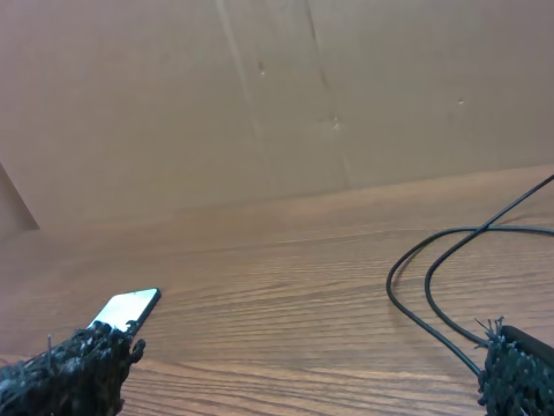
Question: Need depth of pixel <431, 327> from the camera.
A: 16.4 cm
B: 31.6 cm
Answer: B

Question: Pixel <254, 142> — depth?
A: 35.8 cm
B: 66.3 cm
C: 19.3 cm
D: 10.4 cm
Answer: B

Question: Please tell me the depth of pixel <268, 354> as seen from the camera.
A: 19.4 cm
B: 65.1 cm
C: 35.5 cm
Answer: C

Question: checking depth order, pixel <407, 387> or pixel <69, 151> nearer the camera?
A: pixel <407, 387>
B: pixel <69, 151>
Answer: A

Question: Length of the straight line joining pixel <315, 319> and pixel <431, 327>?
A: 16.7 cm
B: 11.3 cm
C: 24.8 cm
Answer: B

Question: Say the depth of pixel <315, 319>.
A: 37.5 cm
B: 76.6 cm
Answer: A

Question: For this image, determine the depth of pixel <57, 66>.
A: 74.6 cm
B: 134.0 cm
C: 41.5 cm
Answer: A

